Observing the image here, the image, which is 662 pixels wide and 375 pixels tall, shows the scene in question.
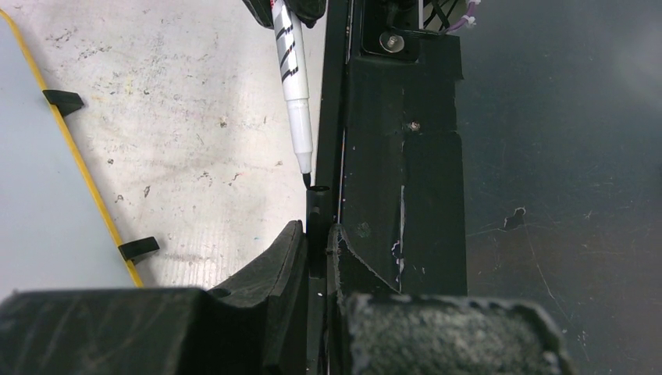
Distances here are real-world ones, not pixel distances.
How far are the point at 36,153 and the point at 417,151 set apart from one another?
34.2 centimetres

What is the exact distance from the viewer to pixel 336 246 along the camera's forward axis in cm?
11.2

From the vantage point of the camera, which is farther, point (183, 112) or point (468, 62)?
point (468, 62)

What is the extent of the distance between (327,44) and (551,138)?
11.41 inches

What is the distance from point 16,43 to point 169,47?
12.6cm

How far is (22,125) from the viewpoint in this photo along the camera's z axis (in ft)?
0.861

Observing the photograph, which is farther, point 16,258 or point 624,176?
point 624,176

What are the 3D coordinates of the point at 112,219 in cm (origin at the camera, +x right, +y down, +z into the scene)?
(-19.4, 2.5, 29.9)

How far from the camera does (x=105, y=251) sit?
26.2cm

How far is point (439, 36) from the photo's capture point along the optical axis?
40.8 cm

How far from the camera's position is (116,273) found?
0.259 metres

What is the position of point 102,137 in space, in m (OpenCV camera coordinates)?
(-0.214, -0.052, 0.316)

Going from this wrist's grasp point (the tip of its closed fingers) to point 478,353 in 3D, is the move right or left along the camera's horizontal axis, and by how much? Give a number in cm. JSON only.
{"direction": "right", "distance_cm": 1.9}

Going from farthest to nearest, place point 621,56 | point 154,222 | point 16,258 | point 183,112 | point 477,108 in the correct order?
point 621,56
point 477,108
point 183,112
point 154,222
point 16,258

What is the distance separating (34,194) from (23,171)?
2.1 centimetres

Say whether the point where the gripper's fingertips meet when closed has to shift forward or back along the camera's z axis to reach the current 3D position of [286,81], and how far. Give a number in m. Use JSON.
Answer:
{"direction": "back", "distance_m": 0.023}

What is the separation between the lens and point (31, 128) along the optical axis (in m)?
0.268

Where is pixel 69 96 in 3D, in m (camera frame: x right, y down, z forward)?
(-0.238, -0.087, 0.306)

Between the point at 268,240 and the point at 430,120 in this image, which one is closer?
the point at 268,240

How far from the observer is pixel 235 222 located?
0.317 m

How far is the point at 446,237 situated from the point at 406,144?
107 mm

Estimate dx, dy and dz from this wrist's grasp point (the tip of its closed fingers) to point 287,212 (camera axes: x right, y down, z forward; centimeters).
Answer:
(-3.5, 0.3, 17.8)

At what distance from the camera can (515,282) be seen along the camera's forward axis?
1.144ft

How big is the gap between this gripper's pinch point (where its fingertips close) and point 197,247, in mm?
197

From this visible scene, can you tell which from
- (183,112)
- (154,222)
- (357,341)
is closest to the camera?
(357,341)

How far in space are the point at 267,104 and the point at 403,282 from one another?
22.7 centimetres

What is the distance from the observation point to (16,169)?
240mm
